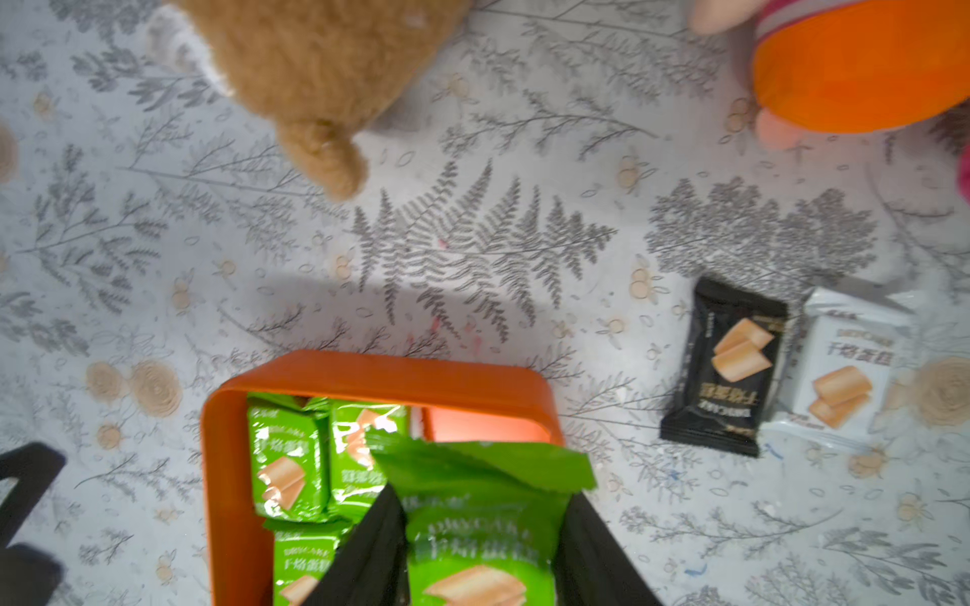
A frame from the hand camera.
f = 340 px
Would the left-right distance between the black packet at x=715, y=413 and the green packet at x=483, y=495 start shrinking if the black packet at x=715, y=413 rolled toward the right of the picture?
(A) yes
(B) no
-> B
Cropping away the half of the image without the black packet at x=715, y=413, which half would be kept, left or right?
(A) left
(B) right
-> B
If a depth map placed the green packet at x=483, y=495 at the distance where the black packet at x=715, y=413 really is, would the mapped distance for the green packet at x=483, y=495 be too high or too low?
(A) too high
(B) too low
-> A
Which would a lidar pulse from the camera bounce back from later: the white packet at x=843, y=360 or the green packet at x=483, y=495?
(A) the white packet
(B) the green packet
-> A
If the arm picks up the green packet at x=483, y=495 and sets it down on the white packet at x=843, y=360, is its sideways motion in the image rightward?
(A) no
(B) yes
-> B
